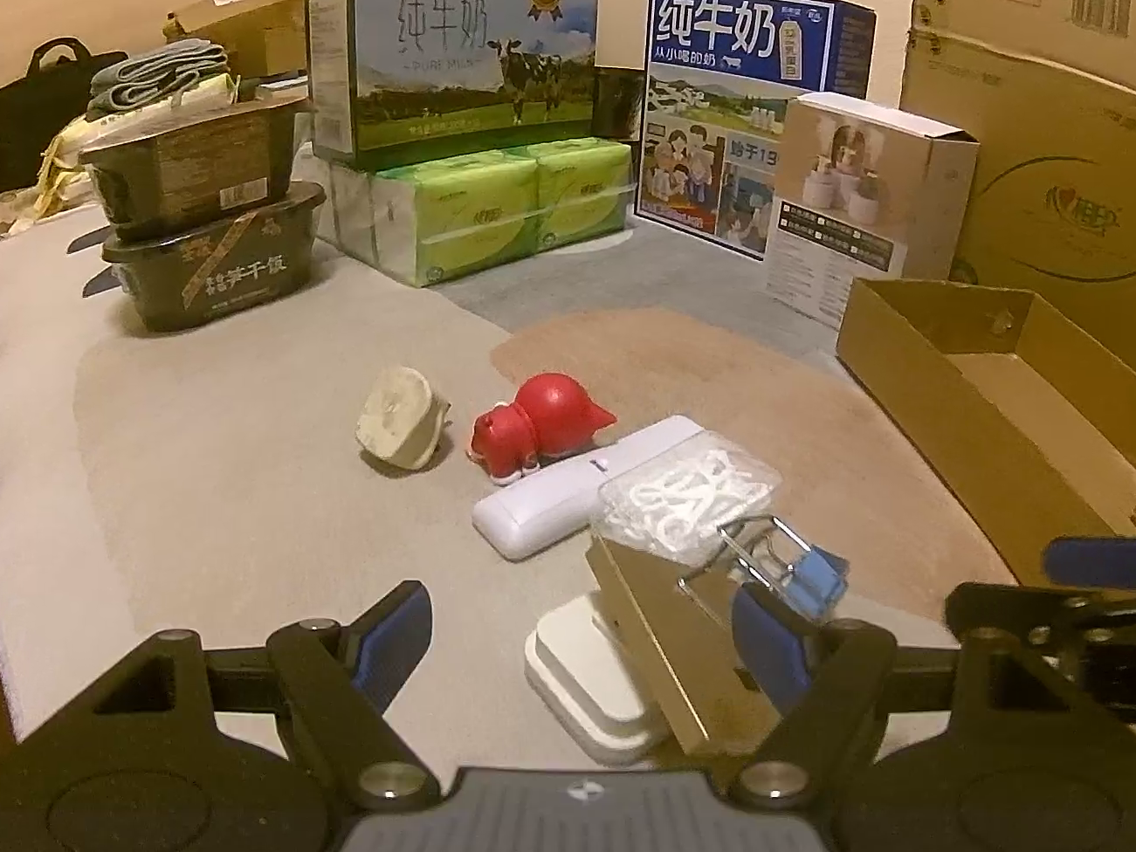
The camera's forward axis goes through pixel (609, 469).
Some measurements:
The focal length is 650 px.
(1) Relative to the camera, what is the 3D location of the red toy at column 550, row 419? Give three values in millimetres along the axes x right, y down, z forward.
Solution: -17, -7, 331
